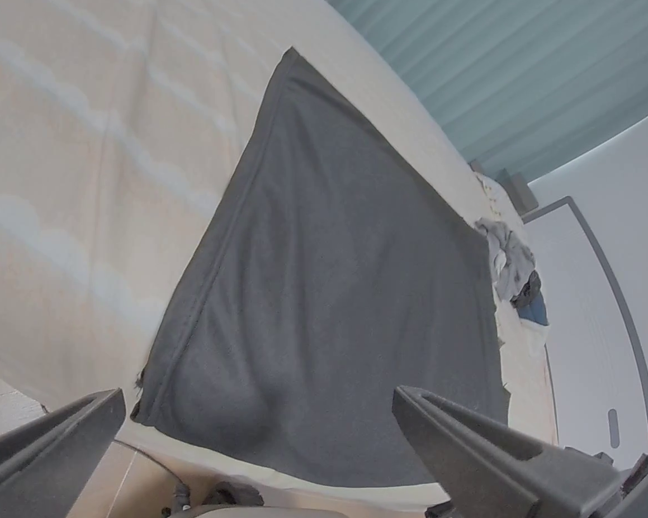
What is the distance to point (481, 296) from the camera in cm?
54.7

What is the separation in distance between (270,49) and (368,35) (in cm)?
135.7

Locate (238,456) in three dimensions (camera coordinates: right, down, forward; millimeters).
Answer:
(-39, 102, 127)

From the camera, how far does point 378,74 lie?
76.9 centimetres

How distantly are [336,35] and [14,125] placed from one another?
0.805 m

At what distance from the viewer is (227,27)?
26.7cm

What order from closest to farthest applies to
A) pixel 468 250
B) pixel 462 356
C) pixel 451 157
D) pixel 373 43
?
pixel 462 356, pixel 468 250, pixel 451 157, pixel 373 43

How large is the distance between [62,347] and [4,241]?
5.3 cm

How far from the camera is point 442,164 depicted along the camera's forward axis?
0.825 meters

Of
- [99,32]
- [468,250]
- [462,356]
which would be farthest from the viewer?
[468,250]

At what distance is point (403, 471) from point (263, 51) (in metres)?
0.460

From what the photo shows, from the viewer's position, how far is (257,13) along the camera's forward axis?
13.92 inches

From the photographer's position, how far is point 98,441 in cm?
6.1

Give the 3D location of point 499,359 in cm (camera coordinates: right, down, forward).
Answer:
(33.6, 18.5, 50.7)

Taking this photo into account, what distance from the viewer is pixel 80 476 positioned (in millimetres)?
49

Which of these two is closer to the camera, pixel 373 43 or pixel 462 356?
pixel 462 356

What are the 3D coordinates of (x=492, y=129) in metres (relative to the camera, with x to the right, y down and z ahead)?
(1.066, -0.766, 1.622)

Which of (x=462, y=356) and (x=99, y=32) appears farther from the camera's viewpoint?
(x=462, y=356)

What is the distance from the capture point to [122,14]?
0.514 ft

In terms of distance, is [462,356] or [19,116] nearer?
[19,116]

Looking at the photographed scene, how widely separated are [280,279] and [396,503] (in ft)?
0.852

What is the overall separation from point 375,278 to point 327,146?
0.142m

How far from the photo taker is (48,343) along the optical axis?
84 millimetres
